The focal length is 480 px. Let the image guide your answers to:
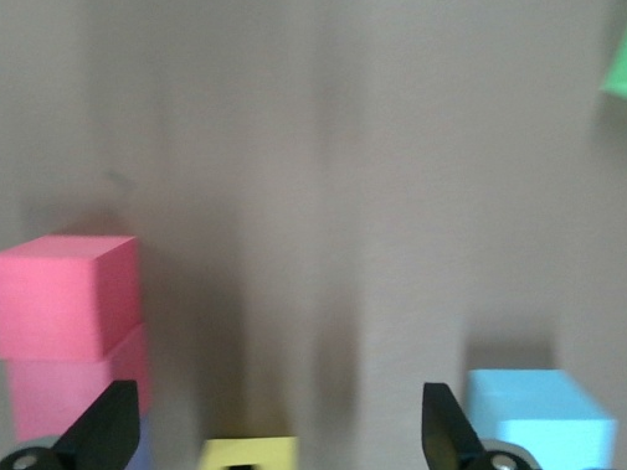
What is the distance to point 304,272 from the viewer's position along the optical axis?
31.8 cm

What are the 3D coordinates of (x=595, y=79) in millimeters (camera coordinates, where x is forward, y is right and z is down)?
(290, 171, -94)

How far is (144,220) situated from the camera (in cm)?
31.3

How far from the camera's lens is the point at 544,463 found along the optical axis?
10.05 inches

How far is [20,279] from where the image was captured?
10.18 inches

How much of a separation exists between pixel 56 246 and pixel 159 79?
0.390 ft

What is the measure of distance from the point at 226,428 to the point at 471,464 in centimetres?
26.7

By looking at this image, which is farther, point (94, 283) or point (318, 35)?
point (318, 35)

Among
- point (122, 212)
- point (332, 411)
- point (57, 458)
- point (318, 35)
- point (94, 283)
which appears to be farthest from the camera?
point (332, 411)

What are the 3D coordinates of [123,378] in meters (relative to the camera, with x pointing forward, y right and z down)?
(0.293, -0.116, 0.088)

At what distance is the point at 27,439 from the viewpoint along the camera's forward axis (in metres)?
0.29

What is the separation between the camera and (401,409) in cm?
33.6

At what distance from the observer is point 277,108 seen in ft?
0.97

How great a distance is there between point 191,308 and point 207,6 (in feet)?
0.63

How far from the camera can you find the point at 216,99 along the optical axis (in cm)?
29.7

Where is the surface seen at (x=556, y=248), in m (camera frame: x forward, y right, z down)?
(0.311, 0.157, 0.009)

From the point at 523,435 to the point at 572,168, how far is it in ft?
0.54

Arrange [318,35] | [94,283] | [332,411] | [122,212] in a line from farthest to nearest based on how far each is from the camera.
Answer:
1. [332,411]
2. [122,212]
3. [318,35]
4. [94,283]

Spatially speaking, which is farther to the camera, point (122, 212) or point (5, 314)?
point (122, 212)

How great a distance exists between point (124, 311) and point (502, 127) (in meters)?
0.26

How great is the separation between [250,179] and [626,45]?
0.790ft

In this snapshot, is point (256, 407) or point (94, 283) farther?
point (256, 407)

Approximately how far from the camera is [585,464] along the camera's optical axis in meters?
0.25
